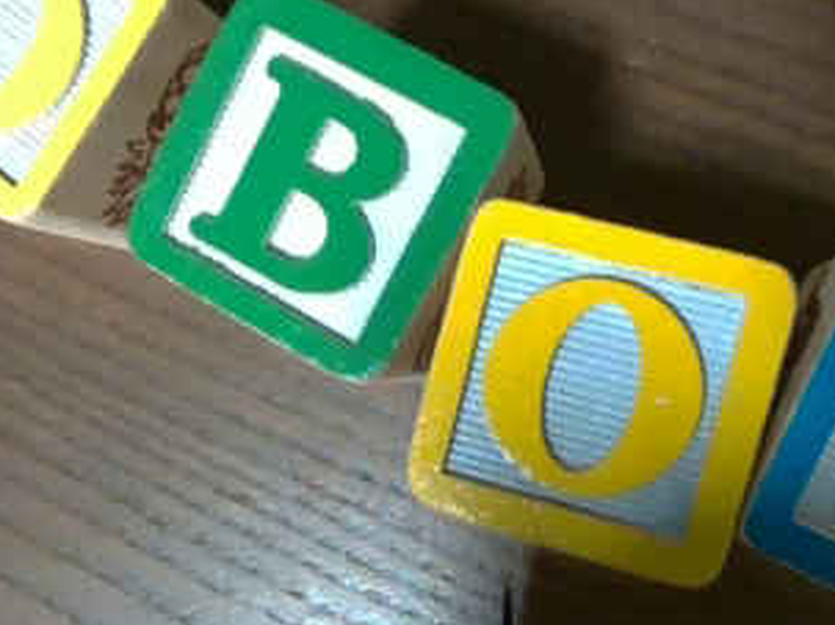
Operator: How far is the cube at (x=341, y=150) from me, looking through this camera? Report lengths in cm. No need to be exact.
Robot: 8
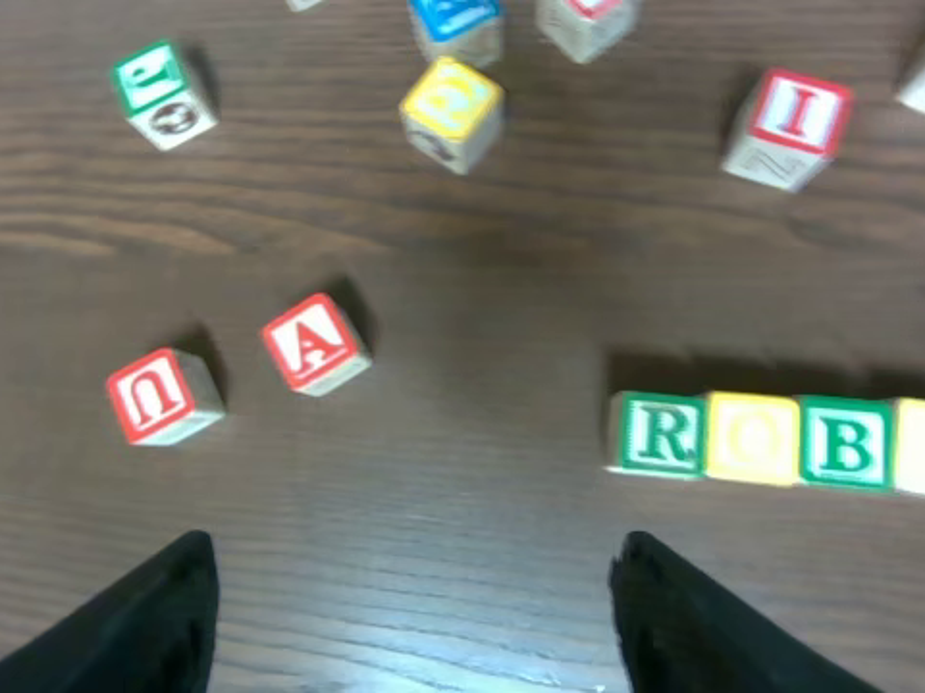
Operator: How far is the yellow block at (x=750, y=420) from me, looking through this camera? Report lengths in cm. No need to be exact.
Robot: 22
